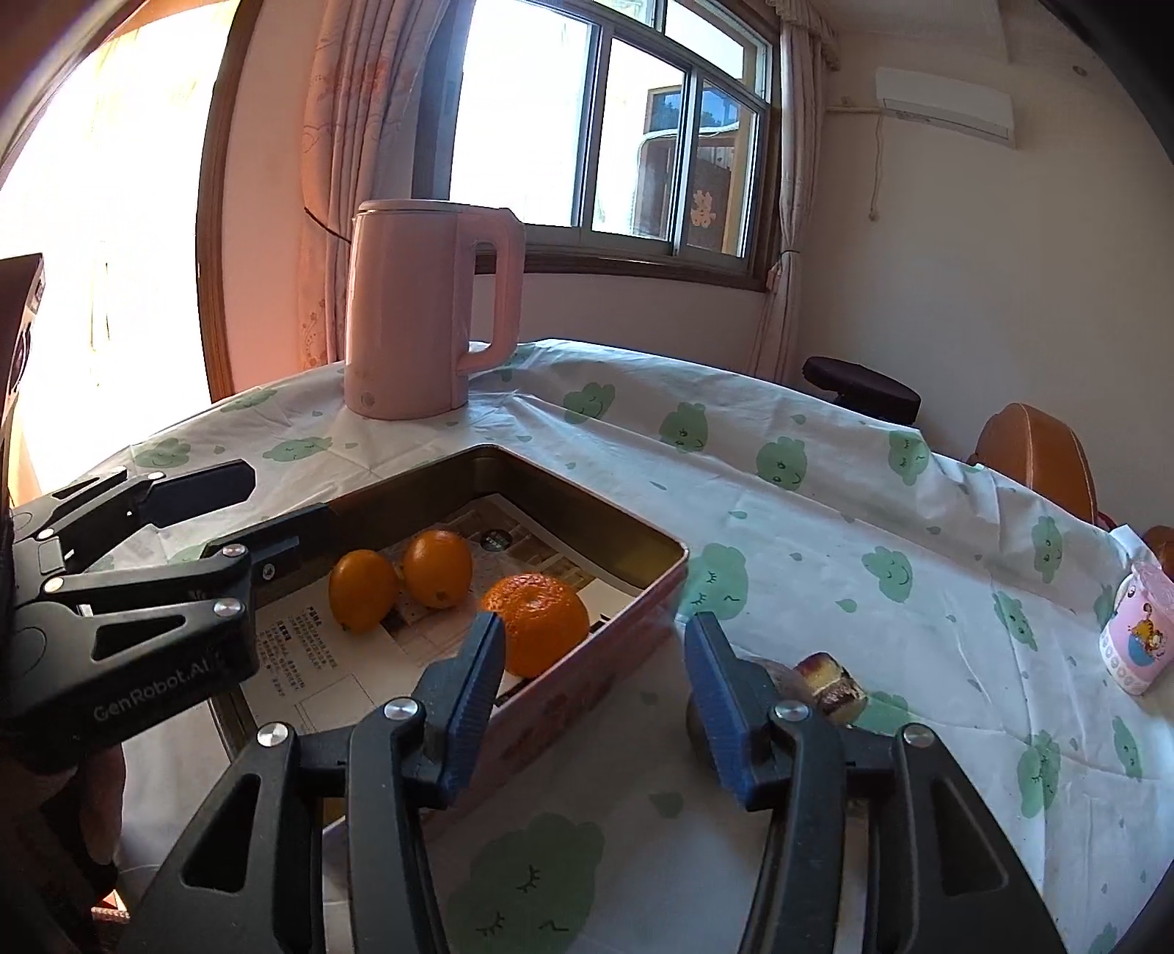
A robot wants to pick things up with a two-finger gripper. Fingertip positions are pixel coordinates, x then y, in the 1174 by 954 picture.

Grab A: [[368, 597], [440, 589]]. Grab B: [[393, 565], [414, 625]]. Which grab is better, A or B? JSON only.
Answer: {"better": "B", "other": "too_narrow"}

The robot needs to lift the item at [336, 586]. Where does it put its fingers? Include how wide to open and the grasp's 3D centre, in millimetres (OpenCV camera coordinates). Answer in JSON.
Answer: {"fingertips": [[323, 605], [487, 579]], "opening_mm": 87, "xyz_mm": [-93, 43, 206]}

